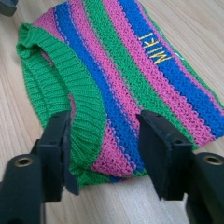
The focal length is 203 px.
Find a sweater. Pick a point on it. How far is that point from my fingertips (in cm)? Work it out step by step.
Where the fingertips would meet: at (104, 127), depth: about 11.2 cm
Sweater: at (124, 79), depth: about 15.6 cm
Ahead = object depth - fingertip depth = 15.6 - 11.2 = 4.4 cm
Right of the fingertips: about 1.9 cm
Down from the fingertips: about -3.4 cm
Straight-line distance = sqrt(ahead^2 + right^2 + down^2) = sqrt(4.4^2 + 1.9^2 + (-3.4)^2) = 5.9 cm
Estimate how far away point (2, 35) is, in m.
0.186
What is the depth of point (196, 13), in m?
0.260
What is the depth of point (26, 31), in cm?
18.1
